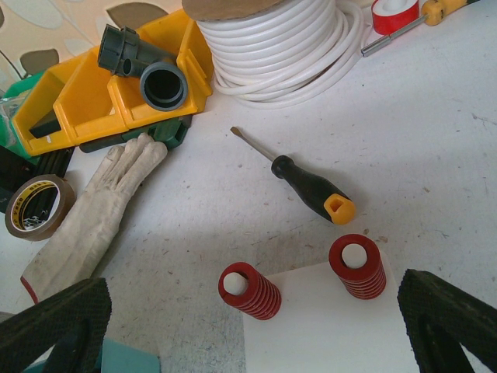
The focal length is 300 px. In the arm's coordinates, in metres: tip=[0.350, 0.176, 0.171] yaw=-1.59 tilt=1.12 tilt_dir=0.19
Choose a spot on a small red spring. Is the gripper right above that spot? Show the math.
Small red spring: pixel (259, 301)
Where the gripper would land: (338, 350)
Offset right in the image ~ -0.039 m
Offset up in the image ~ 0.025 m
Image right, in the arm's axes = (cos(yaw), sin(yaw)) = (cos(-1.59), sin(-1.59)) = (-0.019, -1.000)
Image up, in the arm's axes = (-sin(yaw), cos(yaw)) = (1.000, -0.019)
Move = offset right * image right + offset up * image up = -0.039 * (-0.019, -1.000) + 0.025 * (1.000, -0.019) = (0.026, 0.039) m
Goal = tip + move = (0.350, 0.176) + (0.026, 0.039) = (0.376, 0.215) m
Distance to move = sqrt(0.026**2 + 0.039**2) = 0.047 m
Lined up (within 0.02 m)? 0.047 >= 0.02, so no
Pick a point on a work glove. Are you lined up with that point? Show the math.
Work glove: pixel (70, 256)
Where the gripper would land: (338, 350)
Offset right in the image ~ -0.300 m
Offset up in the image ~ 0.108 m
Image right, in the arm's axes = (cos(yaw), sin(yaw)) = (cos(-1.59), sin(-1.59)) = (-0.019, -1.000)
Image up, in the arm's axes = (-sin(yaw), cos(yaw)) = (1.000, -0.019)
Move = offset right * image right + offset up * image up = -0.300 * (-0.019, -1.000) + 0.108 * (1.000, -0.019) = (0.114, 0.298) m
Goal = tip + move = (0.350, 0.176) + (0.114, 0.298) = (0.464, 0.474) m
Distance to move = sqrt(0.114**2 + 0.298**2) = 0.319 m
Lined up (within 0.02 m)? 0.319 >= 0.02, so no
